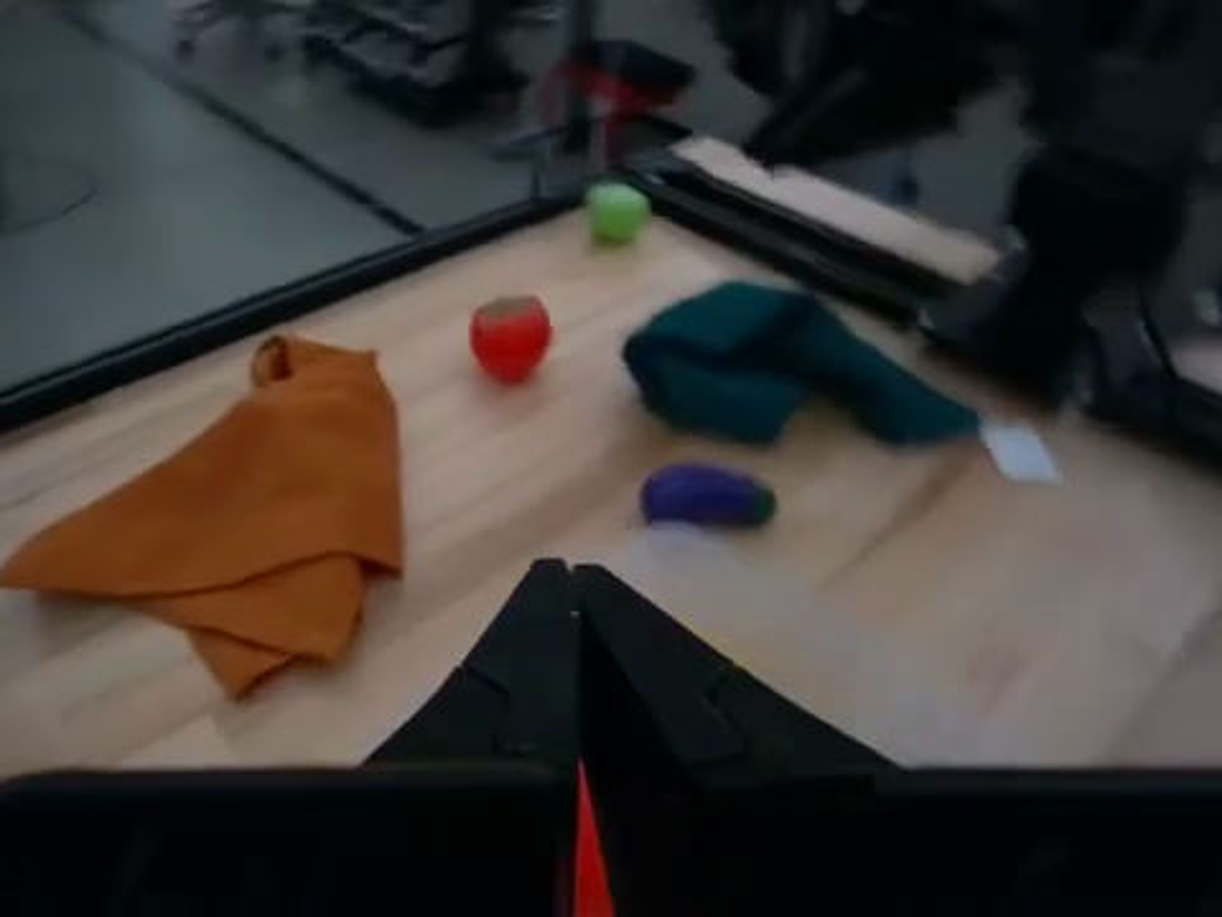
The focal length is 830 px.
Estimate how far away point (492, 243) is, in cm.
70.0
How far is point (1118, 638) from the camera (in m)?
0.413
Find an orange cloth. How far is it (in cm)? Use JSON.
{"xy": [243, 538], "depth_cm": 41.8}
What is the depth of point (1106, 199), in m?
0.471
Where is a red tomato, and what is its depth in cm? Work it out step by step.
Location: (507, 322)
Edges: (511, 299), (511, 383)
Apparent size = 383 - 299 = 84 px
Real size ≈ 5.4 cm
Depth = focal length × real size / apparent size = 830 × 5.4 / 84 = 53.4 cm
